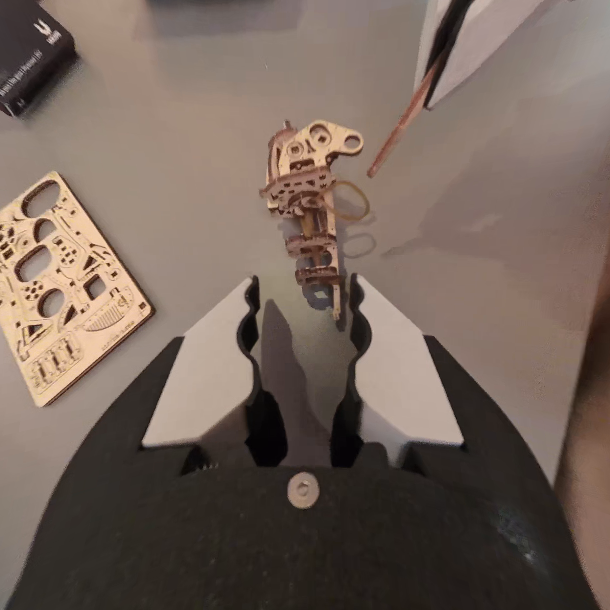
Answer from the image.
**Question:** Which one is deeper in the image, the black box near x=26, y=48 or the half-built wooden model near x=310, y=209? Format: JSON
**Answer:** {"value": "black box"}

